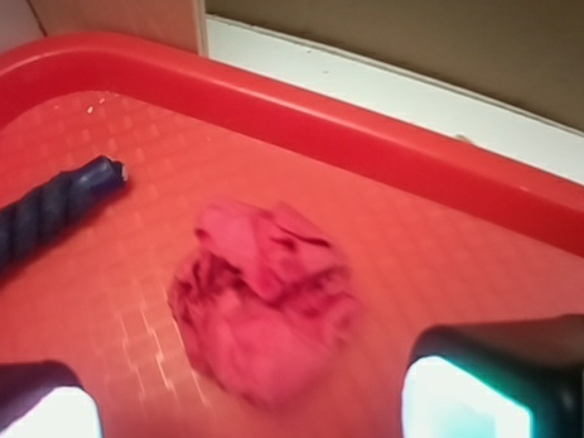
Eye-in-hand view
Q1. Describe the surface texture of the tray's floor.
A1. A woven, basket-like texture

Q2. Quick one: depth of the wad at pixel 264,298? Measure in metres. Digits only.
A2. 0.098

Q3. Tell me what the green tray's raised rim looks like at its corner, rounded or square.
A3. The tray is red; its corner is rounded.

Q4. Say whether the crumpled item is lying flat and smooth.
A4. No, it's bunched up.

